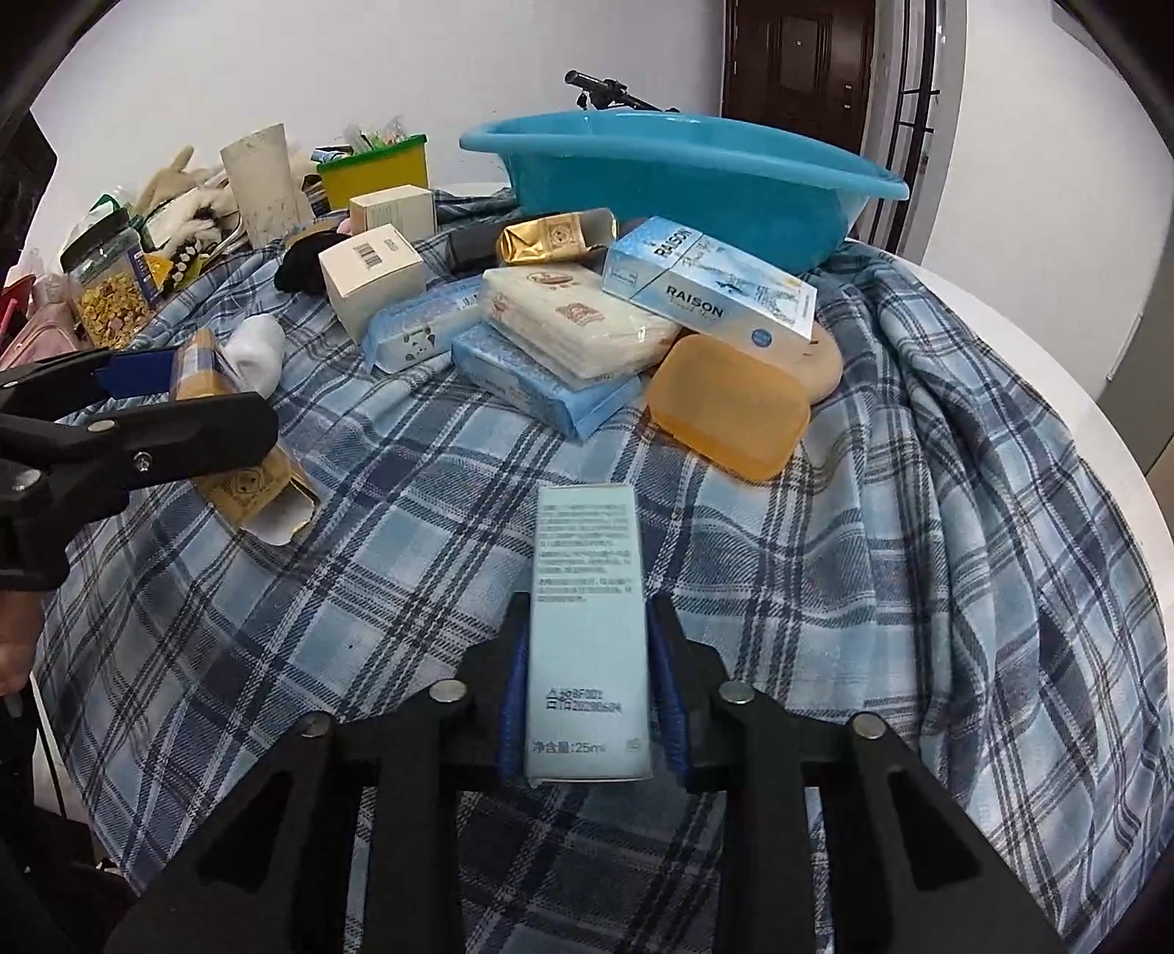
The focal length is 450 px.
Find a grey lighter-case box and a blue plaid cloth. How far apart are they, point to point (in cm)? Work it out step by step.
Grey lighter-case box: pixel (588, 634), depth: about 9.8 cm
Blue plaid cloth: pixel (939, 571), depth: about 11.3 cm
Difference in the image plane: about 11.6 cm
Depth difference = 11.3 - 9.8 = 1.5 cm
Distance = sqrt(difference in the image plane^2 + depth difference^2) = sqrt(11.6^2 + 1.5^2) = 11.7 cm
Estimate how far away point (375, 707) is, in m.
0.111
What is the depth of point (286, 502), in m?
0.113
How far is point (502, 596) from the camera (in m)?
0.134
